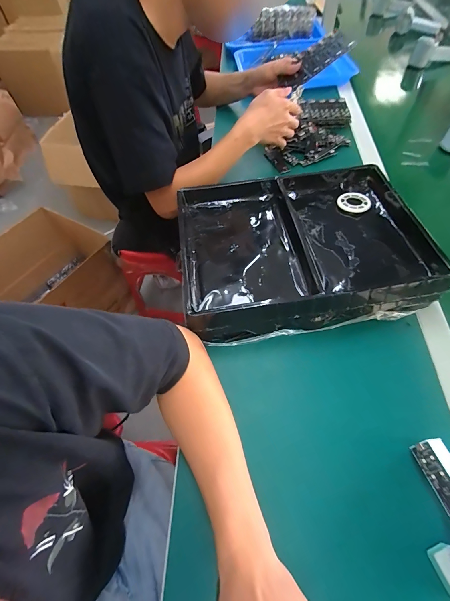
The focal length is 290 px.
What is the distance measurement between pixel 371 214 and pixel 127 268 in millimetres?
793

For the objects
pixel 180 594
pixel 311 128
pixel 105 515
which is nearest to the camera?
pixel 180 594

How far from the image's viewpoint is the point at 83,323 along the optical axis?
23.9 centimetres

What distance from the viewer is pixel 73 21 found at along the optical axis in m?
0.478

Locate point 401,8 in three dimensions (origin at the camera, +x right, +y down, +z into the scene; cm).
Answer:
(68.1, -111.7, 112.9)

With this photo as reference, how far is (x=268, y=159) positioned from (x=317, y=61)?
0.209m

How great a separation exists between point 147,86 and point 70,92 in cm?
16.2

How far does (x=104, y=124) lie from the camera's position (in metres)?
0.629

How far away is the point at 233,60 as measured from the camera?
98.5 cm

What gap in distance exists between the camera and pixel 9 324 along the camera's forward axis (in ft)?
0.577

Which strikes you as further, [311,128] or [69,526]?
[311,128]

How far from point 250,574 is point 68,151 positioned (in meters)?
1.726

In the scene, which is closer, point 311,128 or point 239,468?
point 239,468

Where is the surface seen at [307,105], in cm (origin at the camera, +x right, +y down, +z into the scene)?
(21.4, -49.7, 74.9)

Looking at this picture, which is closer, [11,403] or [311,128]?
[11,403]

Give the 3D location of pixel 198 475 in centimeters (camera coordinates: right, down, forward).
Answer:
(-2.7, 18.5, 29.5)

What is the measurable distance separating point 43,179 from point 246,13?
5.665 feet

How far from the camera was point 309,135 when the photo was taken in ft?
2.230

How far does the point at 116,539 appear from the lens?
0.383 meters

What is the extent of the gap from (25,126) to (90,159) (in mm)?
1984

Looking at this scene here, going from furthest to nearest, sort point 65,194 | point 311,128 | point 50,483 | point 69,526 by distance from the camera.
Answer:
point 65,194, point 311,128, point 69,526, point 50,483

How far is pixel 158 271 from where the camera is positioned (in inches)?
37.56

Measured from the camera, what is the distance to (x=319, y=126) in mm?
706
